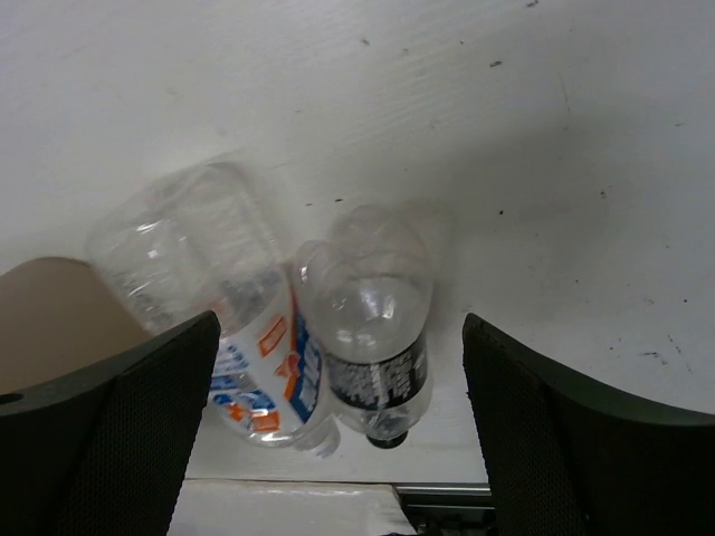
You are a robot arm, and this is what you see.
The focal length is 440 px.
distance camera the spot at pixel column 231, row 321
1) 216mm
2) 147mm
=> 1
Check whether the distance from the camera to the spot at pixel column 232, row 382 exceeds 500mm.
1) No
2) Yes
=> 1
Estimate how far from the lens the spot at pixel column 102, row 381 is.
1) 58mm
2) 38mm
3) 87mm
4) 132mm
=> 3
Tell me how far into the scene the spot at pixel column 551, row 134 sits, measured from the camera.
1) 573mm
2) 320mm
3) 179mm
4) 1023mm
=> 3
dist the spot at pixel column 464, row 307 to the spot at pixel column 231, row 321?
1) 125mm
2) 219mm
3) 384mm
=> 1
